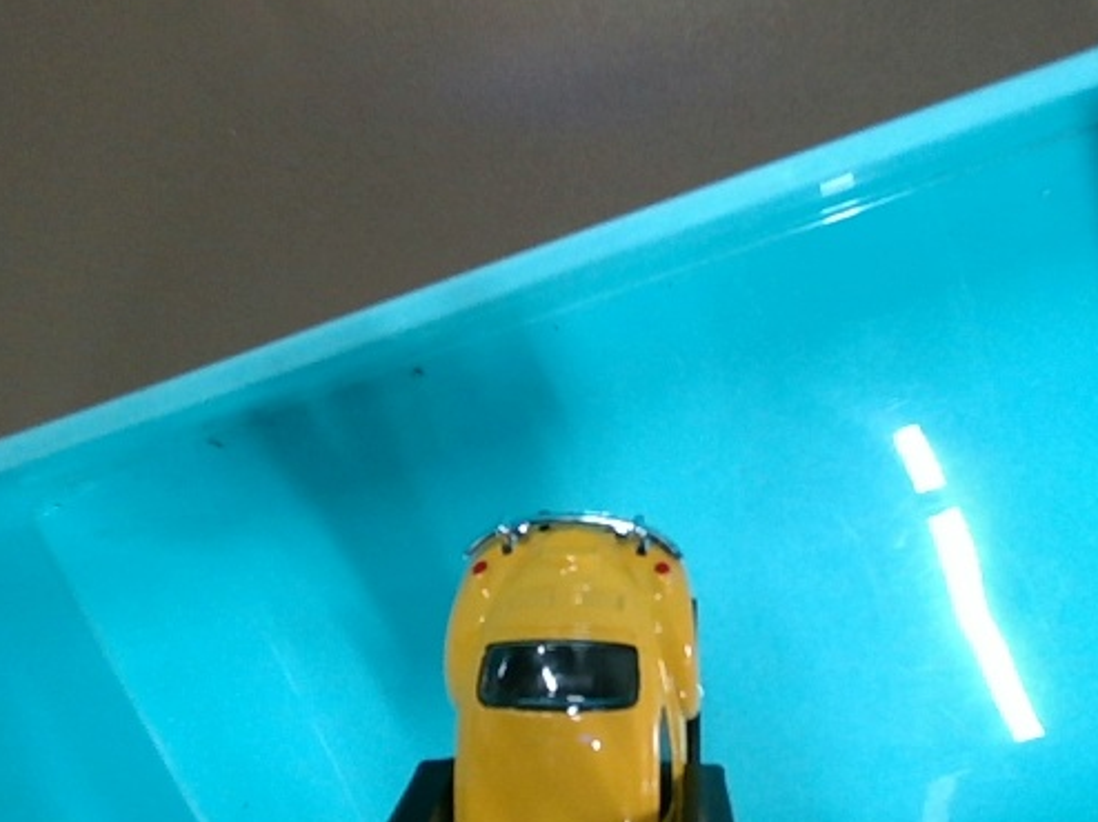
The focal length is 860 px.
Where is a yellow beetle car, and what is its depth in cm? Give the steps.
Pixel: (570, 654)
Edges: (456, 772), (683, 772)
Apparent size = 683 − 456 = 227 px
Physical size ≈ 3.9 cm
Distance = focal length × physical size / apparent size = 860 × 3.9 / 227 = 14.8 cm
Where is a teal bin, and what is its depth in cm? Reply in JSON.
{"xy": [965, 387], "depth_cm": 21.7}
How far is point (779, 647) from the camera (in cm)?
23.7
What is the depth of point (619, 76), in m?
0.198
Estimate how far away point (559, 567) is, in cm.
15.5
